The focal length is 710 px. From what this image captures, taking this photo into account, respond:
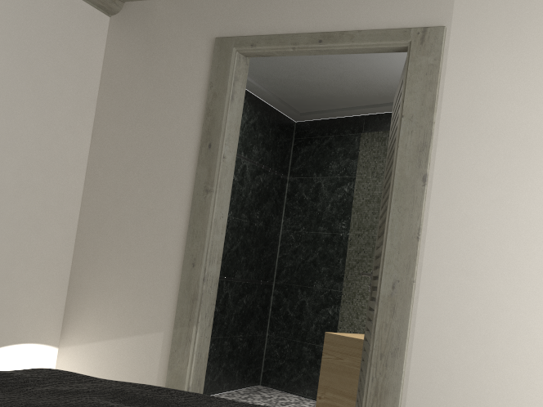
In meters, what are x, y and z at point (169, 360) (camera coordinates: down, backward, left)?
(0.91, -4.29, 0.58)

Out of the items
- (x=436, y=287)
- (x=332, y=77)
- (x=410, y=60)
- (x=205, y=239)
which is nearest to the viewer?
(x=436, y=287)

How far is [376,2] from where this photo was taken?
389 centimetres

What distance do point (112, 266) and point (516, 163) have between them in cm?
260

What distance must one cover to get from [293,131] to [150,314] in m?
3.70

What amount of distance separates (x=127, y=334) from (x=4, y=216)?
3.14 feet

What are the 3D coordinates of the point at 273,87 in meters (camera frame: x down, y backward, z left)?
(-1.04, -6.65, -0.03)

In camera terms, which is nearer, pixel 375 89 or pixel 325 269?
pixel 375 89

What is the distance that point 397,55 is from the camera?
203 inches

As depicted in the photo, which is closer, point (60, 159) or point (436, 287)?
point (436, 287)

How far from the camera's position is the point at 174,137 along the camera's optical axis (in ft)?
15.0

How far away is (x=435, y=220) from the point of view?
3.49 metres

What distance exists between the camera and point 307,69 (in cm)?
591

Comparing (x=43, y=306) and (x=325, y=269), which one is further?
(x=325, y=269)

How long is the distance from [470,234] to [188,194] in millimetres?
1782

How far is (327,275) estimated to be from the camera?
22.9 ft

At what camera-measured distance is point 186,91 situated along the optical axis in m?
4.56

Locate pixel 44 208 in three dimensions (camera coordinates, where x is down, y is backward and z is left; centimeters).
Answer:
(4, -465, 134)

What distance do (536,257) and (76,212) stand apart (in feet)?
9.76

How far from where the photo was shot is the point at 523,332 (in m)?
3.22

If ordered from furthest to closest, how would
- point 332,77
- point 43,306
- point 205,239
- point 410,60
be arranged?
point 332,77 → point 43,306 → point 205,239 → point 410,60

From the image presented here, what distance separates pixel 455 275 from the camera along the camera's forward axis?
3404 millimetres

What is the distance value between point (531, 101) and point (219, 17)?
79.7 inches
